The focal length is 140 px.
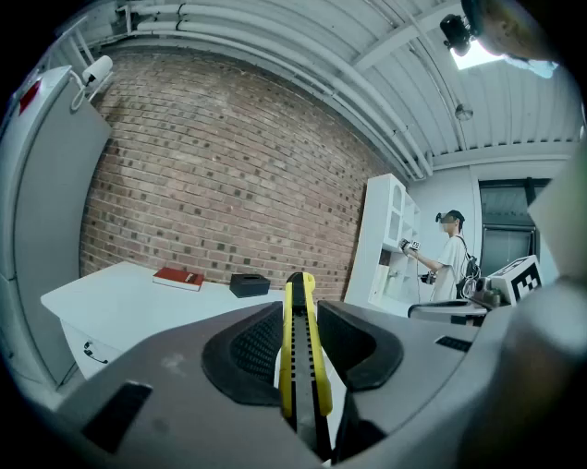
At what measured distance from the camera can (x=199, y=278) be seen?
664 mm

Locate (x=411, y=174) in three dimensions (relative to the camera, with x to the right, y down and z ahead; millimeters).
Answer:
(1797, -927, 1635)

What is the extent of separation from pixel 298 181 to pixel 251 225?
0.466 meters

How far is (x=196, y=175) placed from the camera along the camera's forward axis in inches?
27.06

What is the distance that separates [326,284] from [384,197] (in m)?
0.929

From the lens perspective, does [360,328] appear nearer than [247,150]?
Yes

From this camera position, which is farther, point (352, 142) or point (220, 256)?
point (352, 142)

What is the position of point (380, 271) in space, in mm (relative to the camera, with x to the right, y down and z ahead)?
(706, 307, 1005)

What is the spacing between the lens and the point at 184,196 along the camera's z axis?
667 mm

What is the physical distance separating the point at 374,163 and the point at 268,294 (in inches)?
69.99

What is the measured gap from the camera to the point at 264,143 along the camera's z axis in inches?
33.66

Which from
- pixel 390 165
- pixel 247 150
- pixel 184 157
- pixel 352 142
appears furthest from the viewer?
pixel 390 165

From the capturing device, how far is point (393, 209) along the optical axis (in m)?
1.065

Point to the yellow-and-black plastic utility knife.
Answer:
(298,357)

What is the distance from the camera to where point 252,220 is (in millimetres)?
861

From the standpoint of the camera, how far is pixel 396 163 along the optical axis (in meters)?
1.667

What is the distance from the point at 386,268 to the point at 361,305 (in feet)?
1.225

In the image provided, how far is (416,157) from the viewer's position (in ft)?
4.709
